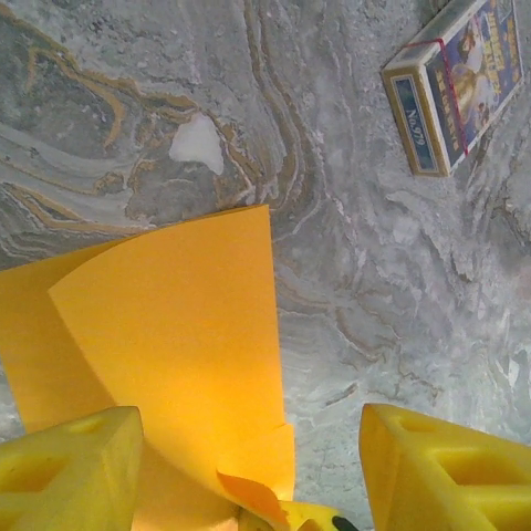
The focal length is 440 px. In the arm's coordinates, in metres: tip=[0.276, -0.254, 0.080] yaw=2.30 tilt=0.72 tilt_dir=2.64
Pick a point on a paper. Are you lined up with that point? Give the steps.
Paper: at (172, 332)
Going straight down, the gripper lands at: (126, 341)
Error right in the picture: about 0.016 m
Error up in the picture: about -0.001 m
Picture right, in the arm's axes = (cos(yaw), sin(yaw)) = (cos(2.30), sin(2.30)) = (-0.666, 0.746)
Picture up, in the arm's axes = (-sin(yaw), cos(yaw)) = (-0.746, -0.666)
Move = error right * picture right + error up * picture up = 0.016 * (-0.666, 0.746) + (-0.001) * (-0.746, -0.666) = (-0.010, 0.013) m
New position = tip + move = (0.276, -0.254) + (-0.010, 0.013) = (0.266, -0.241) m
Length of the move = sqrt((-0.010)^2 + 0.013^2) = 0.016 m
Lined up (within 0.02 m)? 0.016 < 0.02, so yes
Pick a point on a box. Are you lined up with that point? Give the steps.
Box: at (459, 84)
Going straight down, the gripper lands at: (126, 341)
Error right in the picture: about 0.159 m
Error up in the picture: about 0.091 m
Picture right, in the arm's axes = (cos(yaw), sin(yaw)) = (cos(2.30), sin(2.30)) = (-0.666, 0.746)
Picture up, in the arm's axes = (-sin(yaw), cos(yaw)) = (-0.746, -0.666)
Move = error right * picture right + error up * picture up = 0.159 * (-0.666, 0.746) + 0.091 * (-0.746, -0.666) = (-0.174, 0.058) m
New position = tip + move = (0.276, -0.254) + (-0.174, 0.058) = (0.102, -0.196) m
Length of the move = sqrt((-0.174)^2 + 0.058^2) = 0.183 m
Lined up (within 0.02 m)? 0.183 >= 0.02, so no
